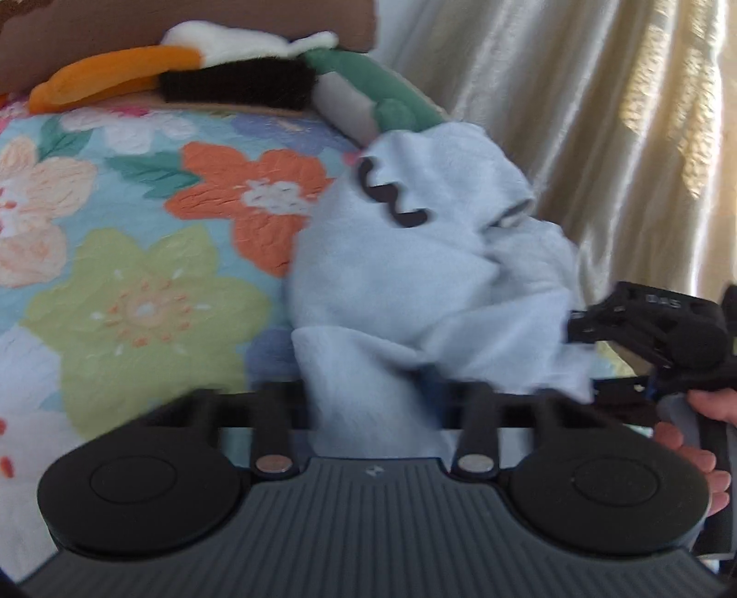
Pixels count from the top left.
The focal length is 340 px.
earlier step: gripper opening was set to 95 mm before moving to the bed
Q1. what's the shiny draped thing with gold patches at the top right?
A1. it's a curtain hanging down in folds.

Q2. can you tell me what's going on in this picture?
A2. a gripper is up close to a crumpled pale cloth item on a bed with a flowery cover, with soft toys and a curtain behind and a hand holding another black device at the right.

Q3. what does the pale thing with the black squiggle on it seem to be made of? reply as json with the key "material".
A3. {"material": "fabric"}

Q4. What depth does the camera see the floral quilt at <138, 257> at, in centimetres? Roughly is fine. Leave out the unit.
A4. 15

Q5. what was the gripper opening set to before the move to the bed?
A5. 95 mm

